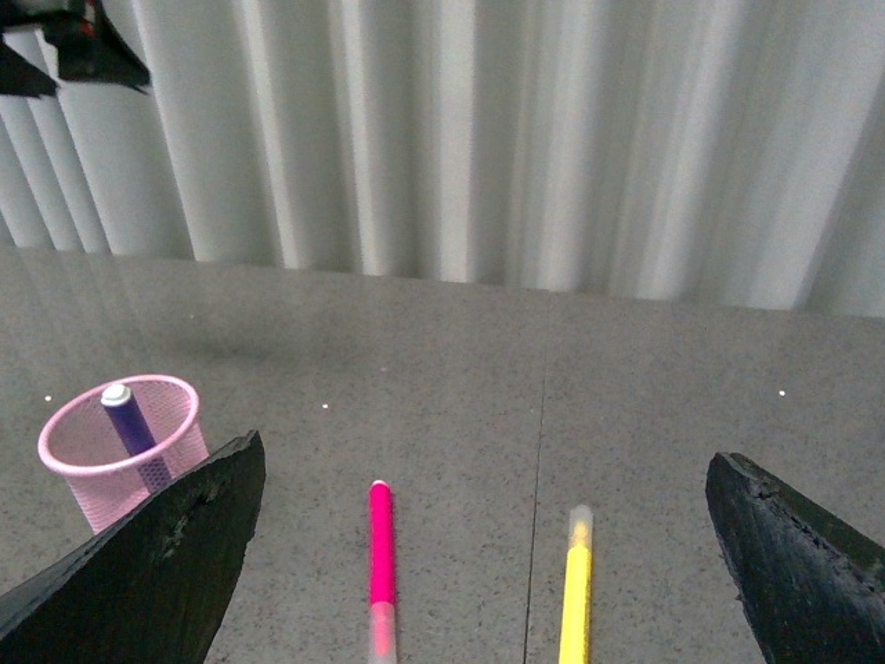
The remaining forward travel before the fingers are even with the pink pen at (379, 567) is 5.7 inches.
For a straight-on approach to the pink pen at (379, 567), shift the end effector 1.8 inches to the left and 8.6 inches down.
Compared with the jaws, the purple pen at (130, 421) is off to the left.
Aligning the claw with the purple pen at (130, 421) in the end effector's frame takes 7.4 inches to the left and 5.1 inches down.
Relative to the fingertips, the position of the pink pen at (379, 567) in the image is lower.
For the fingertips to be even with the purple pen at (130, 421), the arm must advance 6.8 inches.
